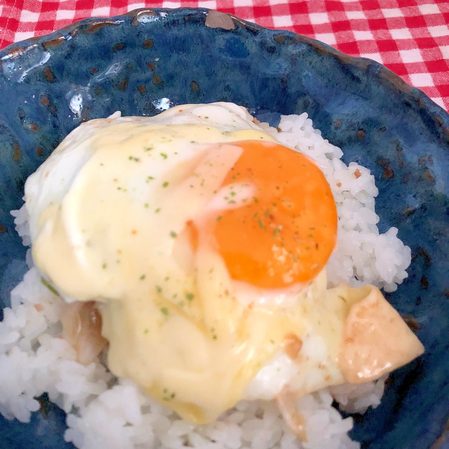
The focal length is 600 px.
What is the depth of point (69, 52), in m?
0.209
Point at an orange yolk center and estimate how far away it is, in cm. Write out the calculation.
Location: (276, 218)
Opposite edges: (270, 287), (281, 146)
Size in the image = √((281 - 270)² + (287 - 146)²) = 141 px
Actual size ≈ 3.9 cm
Distance from the camera = focal length × actual size / size in the image = 600 × 3.9 / 141 = 16.6 cm
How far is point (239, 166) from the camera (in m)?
0.172
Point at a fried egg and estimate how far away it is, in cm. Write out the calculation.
Location: (205, 259)
Opposite edges: (52, 154), (375, 377)
Size in the image = √((375 - 52)² + (377 - 154)²) = 393 px
Actual size ≈ 10.7 cm
Distance from the camera = focal length × actual size / size in the image = 600 × 10.7 / 393 = 16.3 cm
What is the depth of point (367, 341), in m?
0.171
